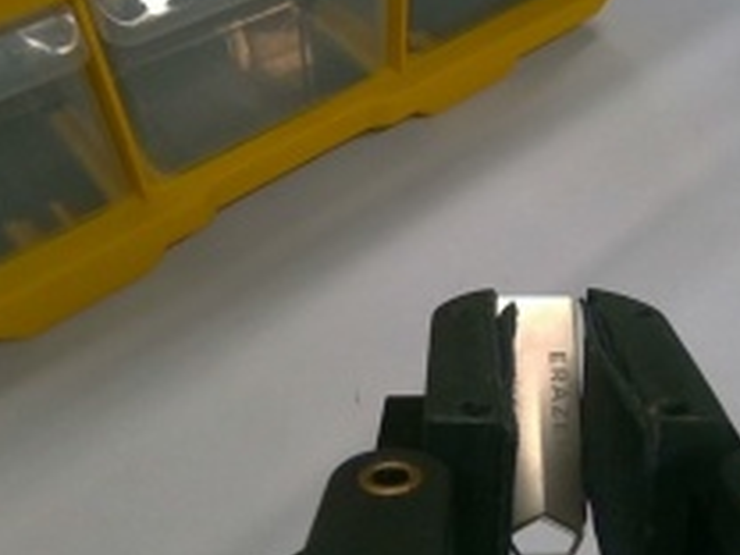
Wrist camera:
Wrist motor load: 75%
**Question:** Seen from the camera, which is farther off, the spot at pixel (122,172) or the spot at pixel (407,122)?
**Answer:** the spot at pixel (407,122)

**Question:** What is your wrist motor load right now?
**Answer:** 75%

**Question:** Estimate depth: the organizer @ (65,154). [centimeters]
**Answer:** 26.4 centimetres

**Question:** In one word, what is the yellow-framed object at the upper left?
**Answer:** Organizer

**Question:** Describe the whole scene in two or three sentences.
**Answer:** Two black gripper fingers at the lower right are closed around a silvery metal object with letters stamped on it. At the upper left is a yellow-framed case with clear compartments, some of which have things inside. Both are seen against a plain, pale grey surface.

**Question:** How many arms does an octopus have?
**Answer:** Eight arms

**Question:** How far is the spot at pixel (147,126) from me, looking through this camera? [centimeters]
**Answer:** 27.7 centimetres

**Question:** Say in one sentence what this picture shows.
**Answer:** A black gripper holds a shiny metal piece above a pale surface, with a yellow compartment box nearby.

